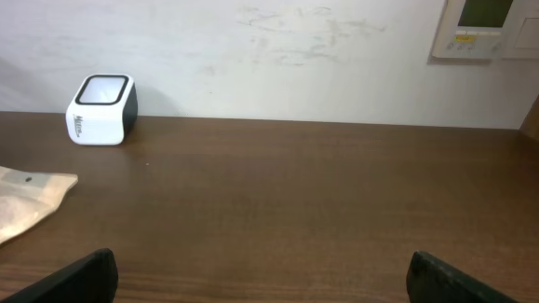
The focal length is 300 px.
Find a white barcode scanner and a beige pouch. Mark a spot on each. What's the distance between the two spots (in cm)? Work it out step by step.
White barcode scanner: pixel (102, 107), depth: about 49.1 cm
Beige pouch: pixel (12, 197), depth: about 37.9 cm
Gap across the image: about 14.2 cm
Depth gap = 49.1 - 37.9 = 11.2 cm
Total distance = sqrt(gap across the image^2 + depth gap^2) = sqrt(14.2^2 + 11.2^2) = 18.1 cm
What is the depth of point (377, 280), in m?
0.29
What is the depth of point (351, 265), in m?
0.31
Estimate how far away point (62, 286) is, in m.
0.07
